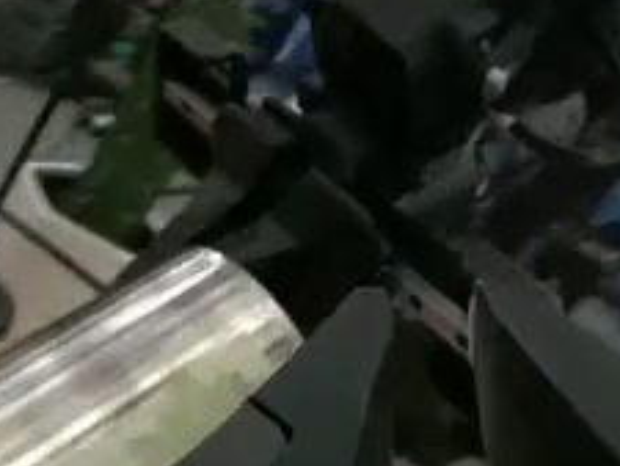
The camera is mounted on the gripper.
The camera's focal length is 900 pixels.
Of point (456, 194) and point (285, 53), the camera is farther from point (285, 53).
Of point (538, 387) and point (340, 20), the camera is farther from point (340, 20).
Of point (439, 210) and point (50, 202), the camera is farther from point (50, 202).
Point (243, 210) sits 0.291 m from the camera.
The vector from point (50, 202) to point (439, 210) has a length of 0.476 m.
